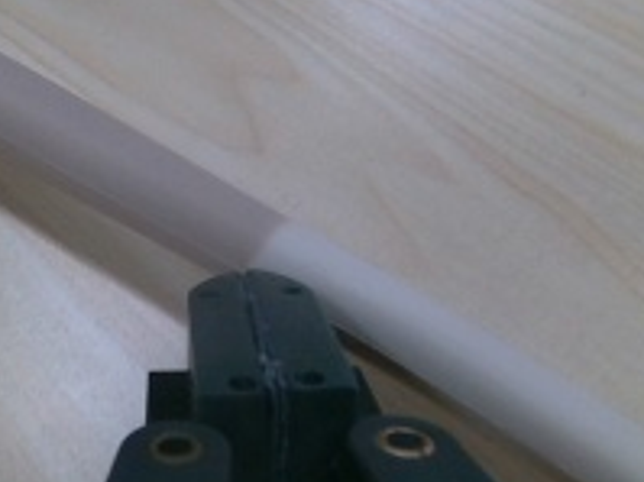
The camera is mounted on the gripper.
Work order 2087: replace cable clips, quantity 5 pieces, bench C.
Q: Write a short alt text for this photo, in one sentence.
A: A dark gripper in front of a long, pale bar that runs diagonally across the view.
Q: How far apart, point to point, are point [357, 305] and the spot at [50, 147]?
A: Around 5.8 cm
Q: what depth is point [322, 460] at
A: Around 7.3 cm
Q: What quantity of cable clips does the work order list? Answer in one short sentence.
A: The work order lists 5 pieces.
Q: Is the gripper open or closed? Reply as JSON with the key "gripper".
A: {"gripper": "closed"}
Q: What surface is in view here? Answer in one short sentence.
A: It is a light surface with a wood grain pattern.
